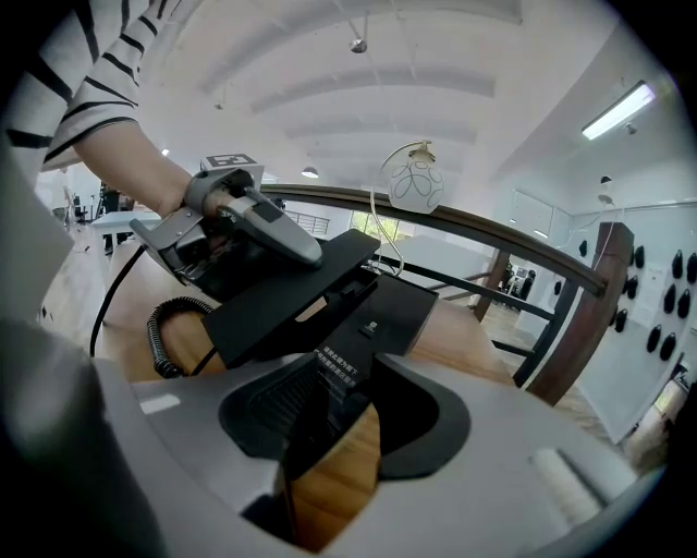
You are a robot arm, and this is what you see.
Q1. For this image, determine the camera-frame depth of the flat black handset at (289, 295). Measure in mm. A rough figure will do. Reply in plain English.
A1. The flat black handset at (289, 295) lies at roughly 129 millimeters from the camera.

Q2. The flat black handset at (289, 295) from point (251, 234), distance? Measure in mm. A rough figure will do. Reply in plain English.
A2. The direct distance between the flat black handset at (289, 295) and point (251, 234) works out to 66 millimeters.

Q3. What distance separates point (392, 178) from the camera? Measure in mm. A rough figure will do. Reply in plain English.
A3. The depth at point (392, 178) is 347 millimeters.

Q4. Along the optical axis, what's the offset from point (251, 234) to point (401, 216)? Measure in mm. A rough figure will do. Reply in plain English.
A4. How much farther point (401, 216) is than point (251, 234) from the camera: 434 millimeters.

